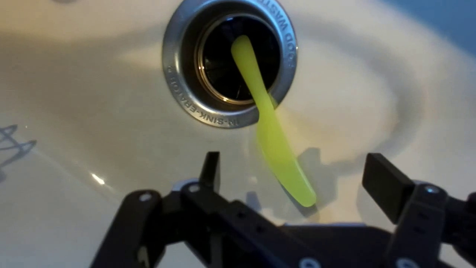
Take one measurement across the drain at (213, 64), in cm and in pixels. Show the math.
Actual size ≈ 11.3 cm
Endpoints: (162, 64), (296, 64)
Apparent size = 296 - 162 = 134 px
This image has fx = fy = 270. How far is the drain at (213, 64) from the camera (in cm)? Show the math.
Depth = focal length × actual size / apparent size = 270 × 11.3 / 134 = 22.8 cm
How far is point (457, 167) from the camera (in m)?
0.192
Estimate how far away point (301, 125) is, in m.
0.216
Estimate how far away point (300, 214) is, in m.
0.231
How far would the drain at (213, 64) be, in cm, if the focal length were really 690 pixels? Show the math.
Depth = focal length × actual size / apparent size = 690 × 11.3 / 134 = 58.2 cm
